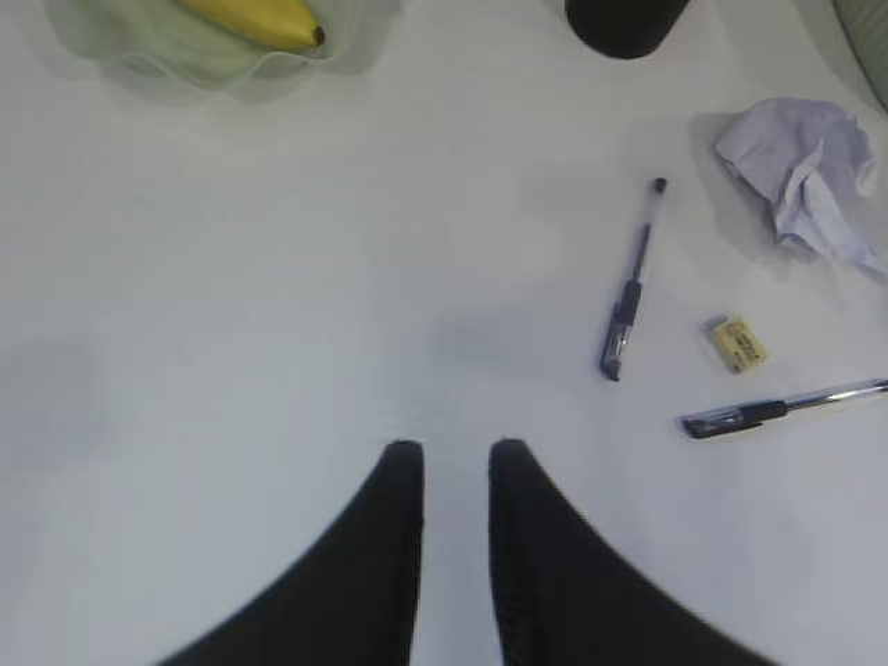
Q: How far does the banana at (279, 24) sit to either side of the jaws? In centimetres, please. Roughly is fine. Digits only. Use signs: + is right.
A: -10
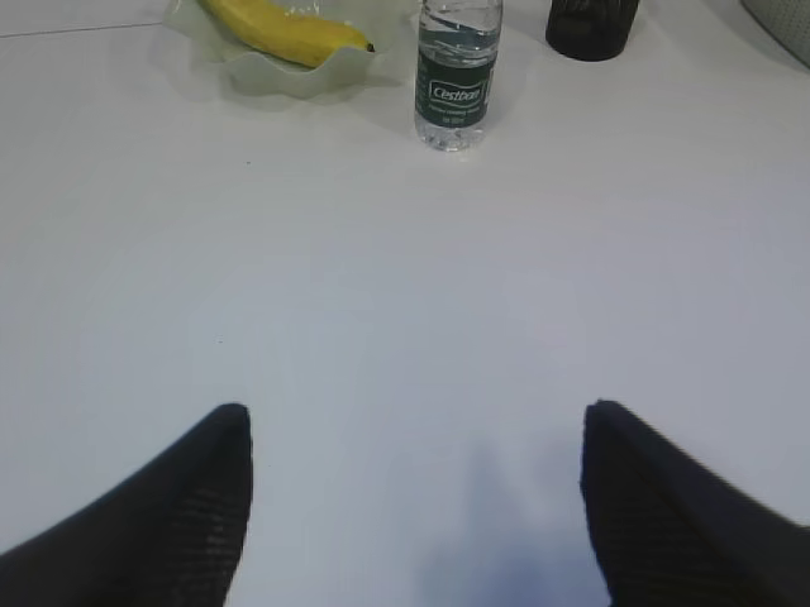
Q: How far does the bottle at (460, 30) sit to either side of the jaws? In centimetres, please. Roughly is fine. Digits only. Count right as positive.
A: 3
